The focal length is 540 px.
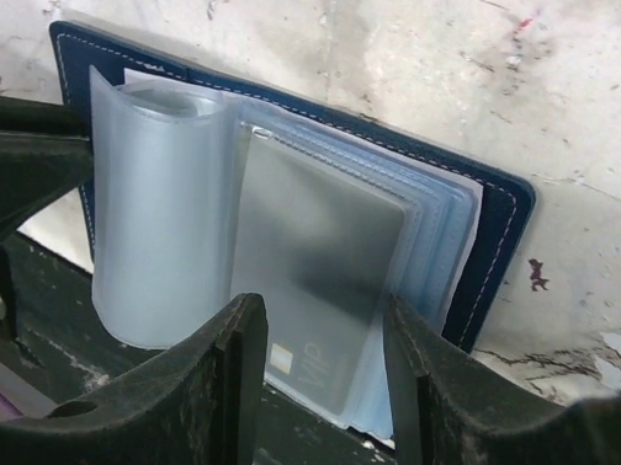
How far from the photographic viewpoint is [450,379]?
0.279ft

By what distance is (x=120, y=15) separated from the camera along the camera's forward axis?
17.0 cm

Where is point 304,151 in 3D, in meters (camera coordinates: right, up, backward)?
(-0.001, 0.022, -0.149)

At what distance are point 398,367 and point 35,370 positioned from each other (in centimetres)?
29.7

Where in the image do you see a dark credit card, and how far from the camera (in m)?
(314, 236), 0.159 m

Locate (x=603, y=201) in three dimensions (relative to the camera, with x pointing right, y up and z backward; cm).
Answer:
(6.5, 0.7, -11.5)

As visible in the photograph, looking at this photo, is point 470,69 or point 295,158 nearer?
point 470,69

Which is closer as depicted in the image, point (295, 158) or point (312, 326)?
point (295, 158)

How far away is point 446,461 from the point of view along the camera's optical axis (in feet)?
0.197

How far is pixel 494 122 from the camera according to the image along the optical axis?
0.398 ft

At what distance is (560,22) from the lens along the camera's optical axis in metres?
0.105

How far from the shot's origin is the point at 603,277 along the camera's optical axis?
0.123 meters

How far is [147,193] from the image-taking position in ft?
0.556

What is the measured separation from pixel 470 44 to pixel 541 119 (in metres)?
0.023

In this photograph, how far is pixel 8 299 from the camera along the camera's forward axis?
1.000 feet

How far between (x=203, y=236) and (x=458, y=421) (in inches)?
5.09

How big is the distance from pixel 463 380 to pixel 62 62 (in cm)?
17.4

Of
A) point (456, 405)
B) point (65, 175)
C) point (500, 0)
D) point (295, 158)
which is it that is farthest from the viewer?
point (65, 175)
